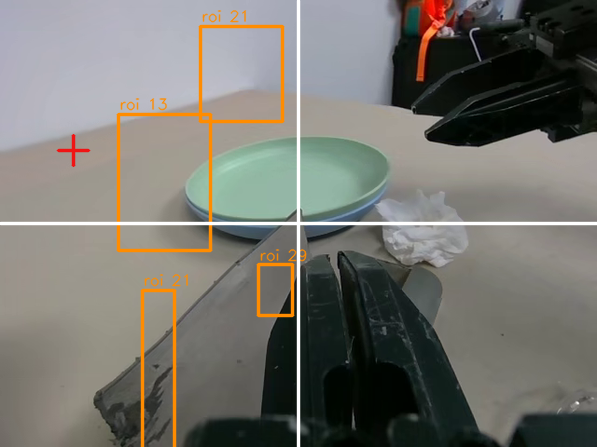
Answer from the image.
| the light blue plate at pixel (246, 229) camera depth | 10.6 inches |
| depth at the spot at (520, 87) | 7.4 inches |
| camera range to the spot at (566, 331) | 7.9 inches |
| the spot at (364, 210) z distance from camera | 11.3 inches |
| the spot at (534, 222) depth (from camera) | 11.5 inches |
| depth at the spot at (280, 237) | 7.8 inches |
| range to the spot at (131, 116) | 25.1 inches |
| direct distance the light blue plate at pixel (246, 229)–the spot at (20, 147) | 18.4 inches |
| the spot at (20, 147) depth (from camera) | 20.8 inches |
